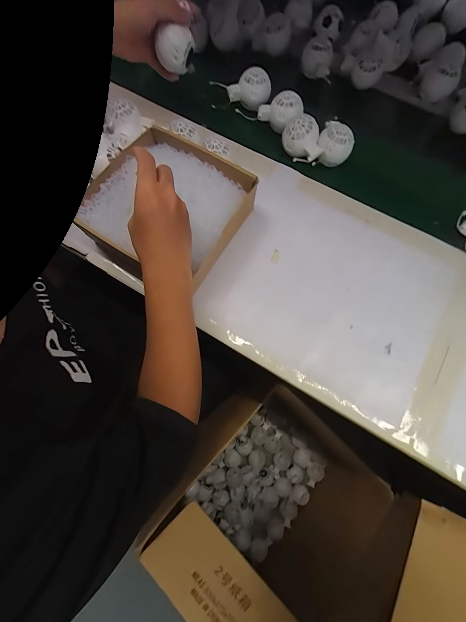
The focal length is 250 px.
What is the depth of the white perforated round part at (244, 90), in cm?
48.6
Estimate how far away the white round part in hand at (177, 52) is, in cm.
41.2
